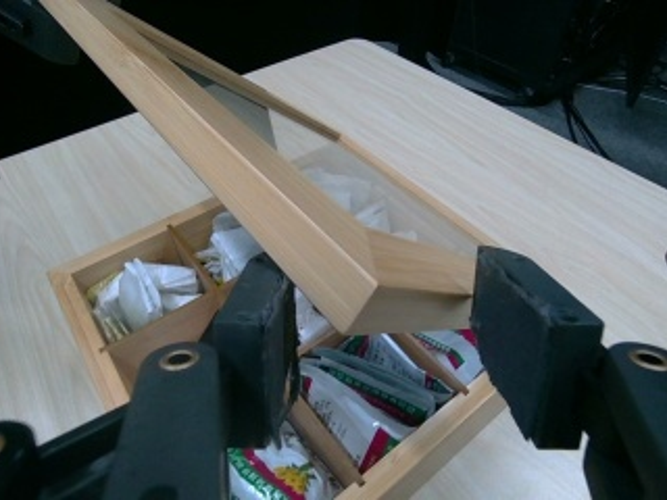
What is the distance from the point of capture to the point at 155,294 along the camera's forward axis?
0.270 metres

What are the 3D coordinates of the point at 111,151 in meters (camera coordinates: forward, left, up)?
(0.507, 0.246, 0.110)

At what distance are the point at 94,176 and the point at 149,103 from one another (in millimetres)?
405

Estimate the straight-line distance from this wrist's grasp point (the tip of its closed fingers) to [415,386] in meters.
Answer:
0.137

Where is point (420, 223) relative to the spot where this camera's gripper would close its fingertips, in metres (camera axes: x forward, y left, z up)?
(0.209, -0.050, 0.025)

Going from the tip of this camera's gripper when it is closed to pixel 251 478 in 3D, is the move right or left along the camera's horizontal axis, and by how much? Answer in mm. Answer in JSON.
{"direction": "left", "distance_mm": 49}

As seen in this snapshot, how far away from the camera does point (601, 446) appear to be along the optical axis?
0.216 feet

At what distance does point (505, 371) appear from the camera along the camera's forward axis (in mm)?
83

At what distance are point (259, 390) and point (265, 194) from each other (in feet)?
0.125

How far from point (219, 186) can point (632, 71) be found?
1.967m

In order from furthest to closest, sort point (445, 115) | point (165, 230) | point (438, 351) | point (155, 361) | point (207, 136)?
point (445, 115) > point (165, 230) > point (438, 351) > point (207, 136) > point (155, 361)

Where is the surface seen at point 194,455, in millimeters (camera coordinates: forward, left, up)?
(50, 15, -22)

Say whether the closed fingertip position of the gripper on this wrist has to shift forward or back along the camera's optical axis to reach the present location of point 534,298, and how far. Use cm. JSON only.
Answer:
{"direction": "back", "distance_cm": 3.7}

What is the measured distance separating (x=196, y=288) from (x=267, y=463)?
0.412 feet

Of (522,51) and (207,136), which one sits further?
(522,51)

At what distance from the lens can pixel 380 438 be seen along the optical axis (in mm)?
224

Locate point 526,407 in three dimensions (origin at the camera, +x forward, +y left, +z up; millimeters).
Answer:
(76, -33, -27)

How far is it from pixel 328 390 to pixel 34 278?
11.54 inches

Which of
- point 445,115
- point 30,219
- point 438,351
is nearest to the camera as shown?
point 438,351

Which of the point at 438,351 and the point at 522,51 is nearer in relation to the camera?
the point at 438,351

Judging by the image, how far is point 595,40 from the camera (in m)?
1.788

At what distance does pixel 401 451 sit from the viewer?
210 millimetres

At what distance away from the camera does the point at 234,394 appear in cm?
7.1

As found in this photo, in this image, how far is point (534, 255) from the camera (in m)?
0.392

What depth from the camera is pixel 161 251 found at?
0.321 metres

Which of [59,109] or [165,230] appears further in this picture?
[59,109]

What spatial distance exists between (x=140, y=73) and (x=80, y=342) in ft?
0.602
